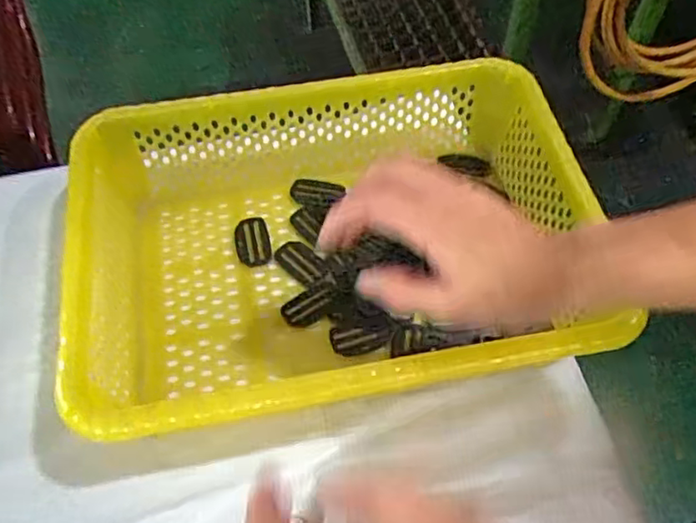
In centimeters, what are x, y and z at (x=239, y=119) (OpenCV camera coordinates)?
(-8.4, -11.0, 49.6)

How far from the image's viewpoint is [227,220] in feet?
1.737

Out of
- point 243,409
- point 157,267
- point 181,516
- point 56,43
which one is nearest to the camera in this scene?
point 243,409

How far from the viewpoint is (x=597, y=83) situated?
119.2 centimetres

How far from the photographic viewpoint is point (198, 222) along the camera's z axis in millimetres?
532

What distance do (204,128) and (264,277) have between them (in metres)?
0.126

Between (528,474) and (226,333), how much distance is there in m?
0.232

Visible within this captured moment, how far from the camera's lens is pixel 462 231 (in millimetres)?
322

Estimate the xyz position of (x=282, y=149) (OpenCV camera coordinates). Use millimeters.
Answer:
(-54, -93, 528)

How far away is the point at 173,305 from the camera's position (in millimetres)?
485

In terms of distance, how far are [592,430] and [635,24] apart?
2.947 feet

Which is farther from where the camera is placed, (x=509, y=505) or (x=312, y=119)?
(x=312, y=119)

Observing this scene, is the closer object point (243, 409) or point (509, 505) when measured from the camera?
point (243, 409)

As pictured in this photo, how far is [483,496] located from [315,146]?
0.299m

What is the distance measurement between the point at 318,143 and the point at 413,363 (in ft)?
0.771

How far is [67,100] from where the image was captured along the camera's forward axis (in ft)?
2.406

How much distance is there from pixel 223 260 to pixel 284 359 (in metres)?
0.102

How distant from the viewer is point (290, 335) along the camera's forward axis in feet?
1.548

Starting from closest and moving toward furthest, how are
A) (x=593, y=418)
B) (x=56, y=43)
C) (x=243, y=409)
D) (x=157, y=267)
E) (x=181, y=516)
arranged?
(x=243, y=409), (x=181, y=516), (x=593, y=418), (x=157, y=267), (x=56, y=43)

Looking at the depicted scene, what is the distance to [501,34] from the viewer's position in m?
1.138

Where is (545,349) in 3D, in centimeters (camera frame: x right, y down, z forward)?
(11.5, 5.1, 37.1)

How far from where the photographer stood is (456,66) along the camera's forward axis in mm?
501

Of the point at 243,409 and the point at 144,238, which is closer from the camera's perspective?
the point at 243,409
